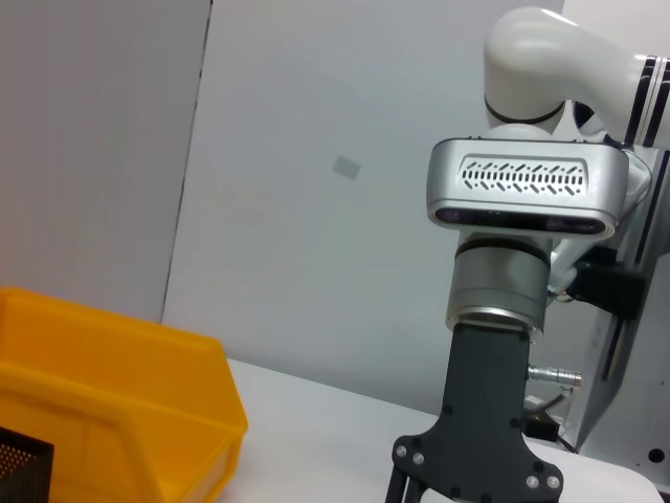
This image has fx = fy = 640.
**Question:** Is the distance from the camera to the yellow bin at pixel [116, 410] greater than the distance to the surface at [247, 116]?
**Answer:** No.

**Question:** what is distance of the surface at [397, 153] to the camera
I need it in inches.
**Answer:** 30.1

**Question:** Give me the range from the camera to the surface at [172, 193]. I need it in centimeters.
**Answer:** 78.2

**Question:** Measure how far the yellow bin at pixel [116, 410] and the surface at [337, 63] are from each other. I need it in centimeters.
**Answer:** 52.6

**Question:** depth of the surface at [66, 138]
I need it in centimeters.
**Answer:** 55.7

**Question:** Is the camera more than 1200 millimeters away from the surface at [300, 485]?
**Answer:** No.

